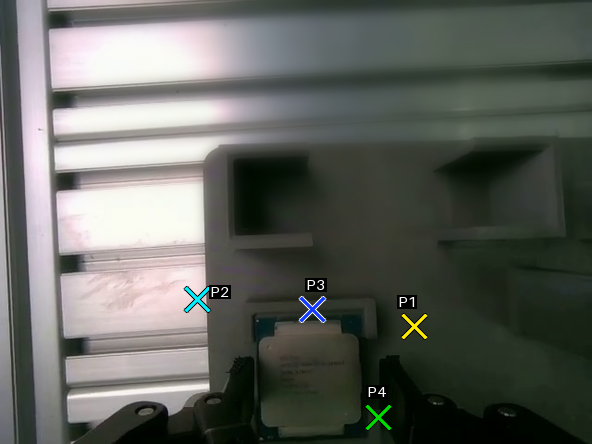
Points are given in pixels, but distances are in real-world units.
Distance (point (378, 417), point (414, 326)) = 1.7 inches
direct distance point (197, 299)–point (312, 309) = 2.2 inches
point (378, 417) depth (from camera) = 6.2 inches
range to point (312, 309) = 6.3 inches
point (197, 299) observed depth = 6.9 inches
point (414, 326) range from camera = 6.8 inches
